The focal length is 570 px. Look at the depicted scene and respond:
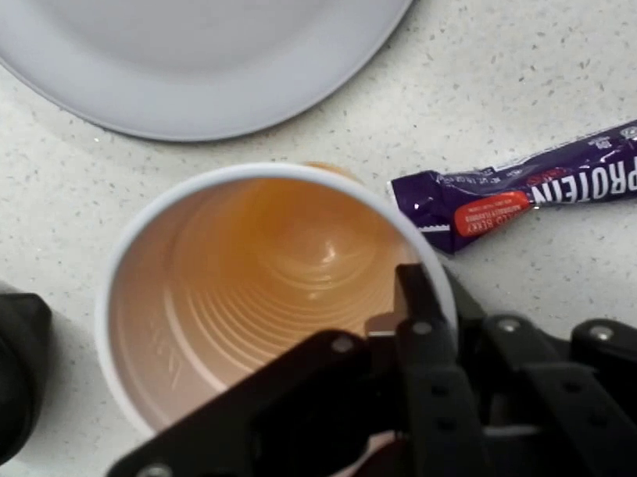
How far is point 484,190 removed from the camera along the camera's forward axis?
285mm

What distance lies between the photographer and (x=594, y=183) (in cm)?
27.9

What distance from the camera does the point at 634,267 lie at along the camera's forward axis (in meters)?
0.319

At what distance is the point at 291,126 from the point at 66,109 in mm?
118

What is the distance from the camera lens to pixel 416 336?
12.0 cm

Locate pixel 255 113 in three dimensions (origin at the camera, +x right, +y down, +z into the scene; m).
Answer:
(-0.032, -0.065, 0.297)

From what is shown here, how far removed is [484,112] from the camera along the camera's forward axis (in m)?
0.299

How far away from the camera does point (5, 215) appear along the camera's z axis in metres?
0.346

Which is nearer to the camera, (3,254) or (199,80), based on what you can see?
(199,80)

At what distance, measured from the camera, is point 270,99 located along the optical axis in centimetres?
29.6

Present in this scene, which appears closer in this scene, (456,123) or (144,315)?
(144,315)

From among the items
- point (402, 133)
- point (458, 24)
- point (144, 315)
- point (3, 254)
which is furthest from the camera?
point (3, 254)

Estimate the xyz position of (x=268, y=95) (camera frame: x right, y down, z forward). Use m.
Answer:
(-0.026, -0.074, 0.296)

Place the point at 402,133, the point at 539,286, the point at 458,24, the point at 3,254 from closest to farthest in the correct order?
the point at 458,24
the point at 402,133
the point at 539,286
the point at 3,254

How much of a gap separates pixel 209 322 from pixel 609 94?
9.08 inches

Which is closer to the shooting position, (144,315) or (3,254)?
(144,315)

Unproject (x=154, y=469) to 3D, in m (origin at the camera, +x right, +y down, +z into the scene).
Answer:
(-0.025, 0.035, 0.086)

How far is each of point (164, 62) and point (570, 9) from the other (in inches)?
8.16

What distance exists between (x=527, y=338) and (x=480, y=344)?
13 mm

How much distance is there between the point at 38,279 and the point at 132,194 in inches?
3.46

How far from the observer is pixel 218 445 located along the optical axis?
0.297ft

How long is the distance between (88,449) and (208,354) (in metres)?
0.259

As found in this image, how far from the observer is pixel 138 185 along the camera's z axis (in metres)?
0.332
